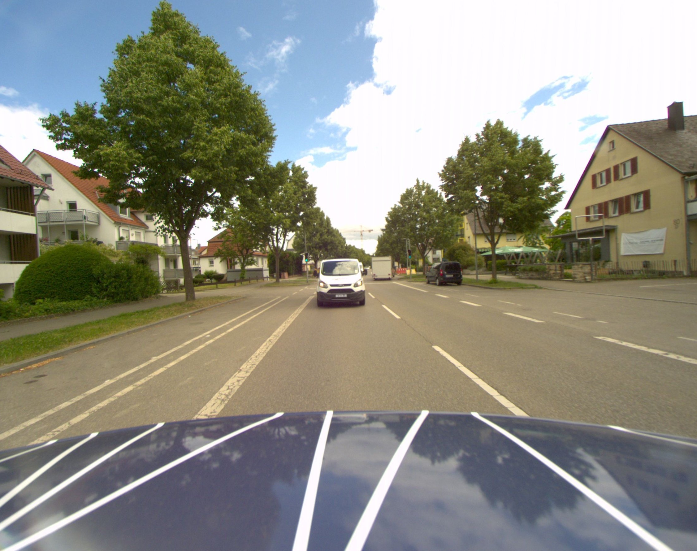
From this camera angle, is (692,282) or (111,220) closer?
(692,282)

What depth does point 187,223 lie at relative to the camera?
11708 mm

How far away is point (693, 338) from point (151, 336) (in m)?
12.7

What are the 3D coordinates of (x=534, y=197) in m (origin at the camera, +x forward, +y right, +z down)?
(16.75, 10.50, -4.46)

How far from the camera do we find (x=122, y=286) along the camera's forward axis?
11.8 m

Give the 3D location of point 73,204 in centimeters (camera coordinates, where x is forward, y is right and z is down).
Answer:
(2591, -2726, -699)

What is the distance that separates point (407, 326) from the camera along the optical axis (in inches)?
315

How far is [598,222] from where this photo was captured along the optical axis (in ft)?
84.2

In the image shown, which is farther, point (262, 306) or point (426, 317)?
point (262, 306)

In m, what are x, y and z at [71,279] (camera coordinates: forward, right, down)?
(10.74, -11.31, 0.18)

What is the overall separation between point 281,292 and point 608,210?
27167mm

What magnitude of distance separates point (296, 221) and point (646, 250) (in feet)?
88.5

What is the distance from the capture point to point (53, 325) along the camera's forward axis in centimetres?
835

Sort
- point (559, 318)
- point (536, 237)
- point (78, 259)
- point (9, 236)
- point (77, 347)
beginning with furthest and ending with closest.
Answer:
point (536, 237) → point (9, 236) → point (78, 259) → point (559, 318) → point (77, 347)

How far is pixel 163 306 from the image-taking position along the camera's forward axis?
12400 mm

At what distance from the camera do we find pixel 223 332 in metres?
7.67

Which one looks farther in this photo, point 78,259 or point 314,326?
point 78,259

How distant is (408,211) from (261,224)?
56.9 feet

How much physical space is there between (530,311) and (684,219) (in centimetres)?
1764

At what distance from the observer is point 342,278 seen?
39.4ft

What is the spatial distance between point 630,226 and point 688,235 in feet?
12.7

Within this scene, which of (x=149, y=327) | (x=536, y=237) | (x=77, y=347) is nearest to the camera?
(x=77, y=347)

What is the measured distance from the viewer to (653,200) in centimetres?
2059
